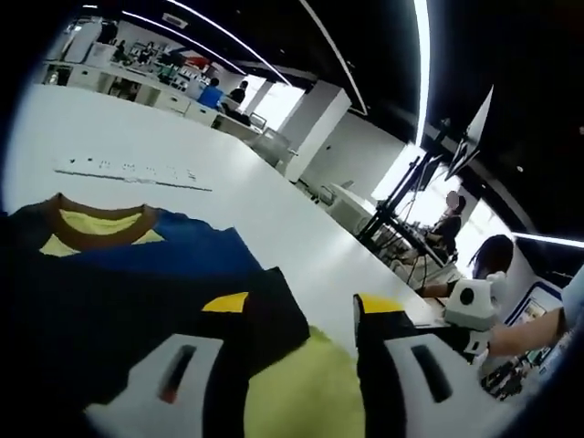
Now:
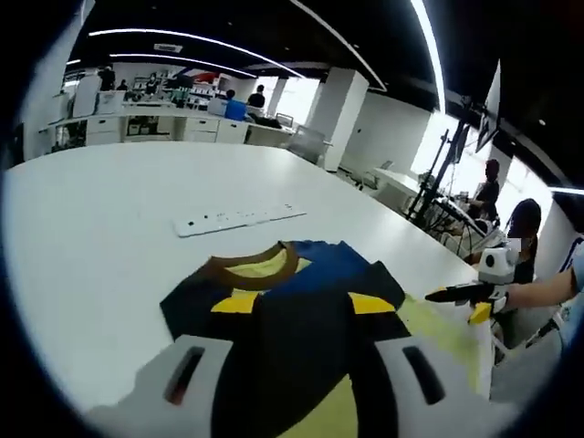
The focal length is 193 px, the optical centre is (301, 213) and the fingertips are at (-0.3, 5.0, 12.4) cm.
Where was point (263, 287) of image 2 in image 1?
[80, 247]
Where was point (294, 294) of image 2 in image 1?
[108, 271]
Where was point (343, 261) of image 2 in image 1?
[219, 253]
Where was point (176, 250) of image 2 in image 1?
[41, 180]
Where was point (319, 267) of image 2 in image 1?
[169, 248]
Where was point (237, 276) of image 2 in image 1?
[63, 223]
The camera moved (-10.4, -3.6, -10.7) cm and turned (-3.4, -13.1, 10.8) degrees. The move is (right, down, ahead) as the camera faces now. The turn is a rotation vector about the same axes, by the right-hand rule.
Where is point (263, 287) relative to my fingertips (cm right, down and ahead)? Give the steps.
Same point in image 1: (80, 247)
Lens distortion: too large to triangulate
Depth: about 21.6 cm
Right of the camera: about -4.6 cm
Down from the camera: about 8.9 cm
Offset = (right, down, depth) - fingertips = (-4.6, 8.9, 21.6) - (-0.3, 5.0, 12.4) = (-4.3, 3.9, 9.2) cm
Would closing now pinch that exact spot? no
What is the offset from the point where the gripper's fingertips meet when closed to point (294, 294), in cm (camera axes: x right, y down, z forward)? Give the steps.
Same point in image 1: (108, 271)
Lens distortion: too large to triangulate
Depth: about 22.2 cm
Right of the camera: about -0.9 cm
Down from the camera: about 9.9 cm
Offset = (right, down, depth) - fingertips = (-0.9, 9.9, 22.2) - (-0.3, 5.0, 12.4) = (-0.6, 4.9, 9.8) cm
Would closing now pinch that exact spot? no
